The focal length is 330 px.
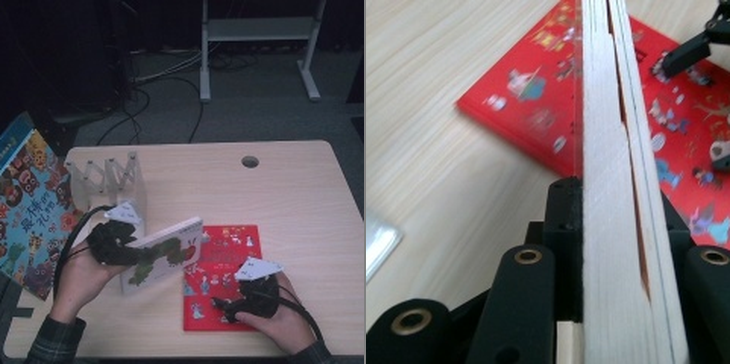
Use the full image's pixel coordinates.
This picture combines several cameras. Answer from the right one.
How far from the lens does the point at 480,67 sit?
0.285 metres

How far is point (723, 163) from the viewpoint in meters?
0.227

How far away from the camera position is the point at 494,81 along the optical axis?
267 millimetres

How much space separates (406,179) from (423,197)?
1.9cm

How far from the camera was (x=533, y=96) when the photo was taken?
263mm

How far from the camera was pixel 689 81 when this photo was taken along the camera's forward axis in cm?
27.8

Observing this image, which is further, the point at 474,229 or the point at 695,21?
the point at 695,21

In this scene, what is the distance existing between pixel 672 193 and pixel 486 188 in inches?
5.37

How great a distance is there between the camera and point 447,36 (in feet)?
0.973

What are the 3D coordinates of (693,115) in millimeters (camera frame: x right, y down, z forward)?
(120, -55, 264)

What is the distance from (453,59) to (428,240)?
0.156 meters

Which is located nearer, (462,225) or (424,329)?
(424,329)

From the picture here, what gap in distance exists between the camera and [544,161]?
0.243 metres

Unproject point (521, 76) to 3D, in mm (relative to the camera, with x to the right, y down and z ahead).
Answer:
(-21, -86, 270)

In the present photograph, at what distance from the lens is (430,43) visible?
0.960ft

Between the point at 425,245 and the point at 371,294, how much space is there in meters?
0.042
